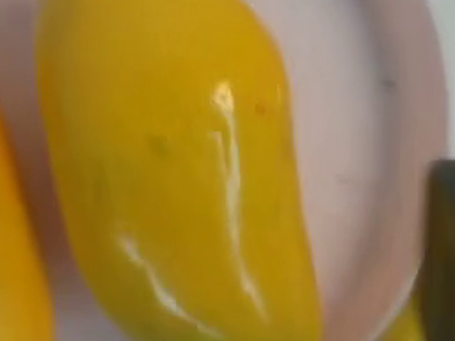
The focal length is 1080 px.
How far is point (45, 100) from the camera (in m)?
0.277
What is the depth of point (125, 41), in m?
0.262
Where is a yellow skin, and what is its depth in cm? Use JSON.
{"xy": [162, 82], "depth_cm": 25.7}
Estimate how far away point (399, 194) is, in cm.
30.3
